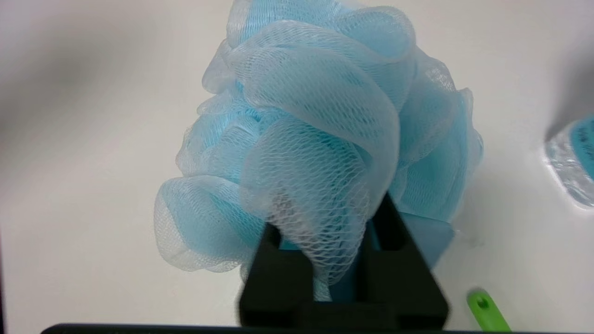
The picture puts point (x=44, y=146) at a depth of 0.23m.
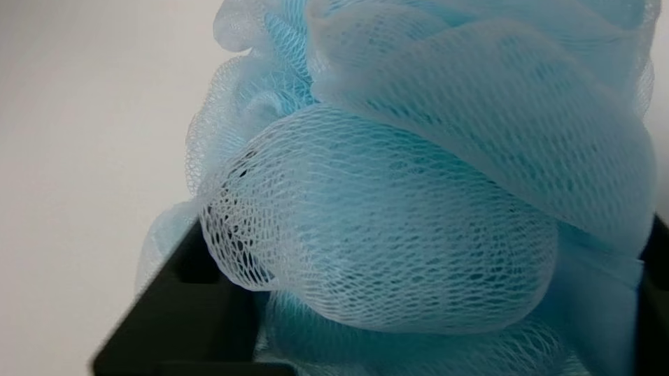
The picture puts point (x=134, y=55) at a depth of 0.20m.
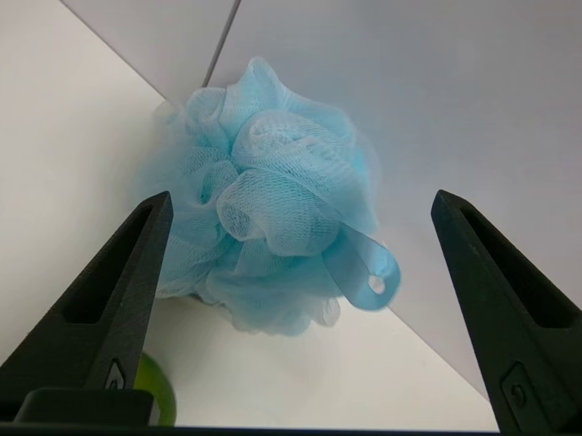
The picture puts point (x=229, y=341) at a depth of 0.30m.
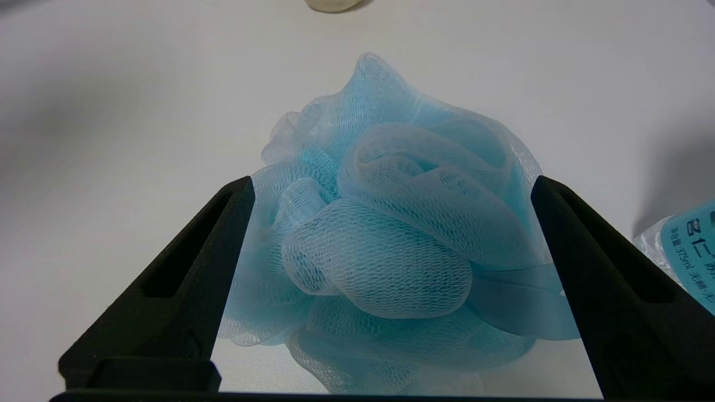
The picture puts point (x=107, y=154) at a depth of 0.24m.
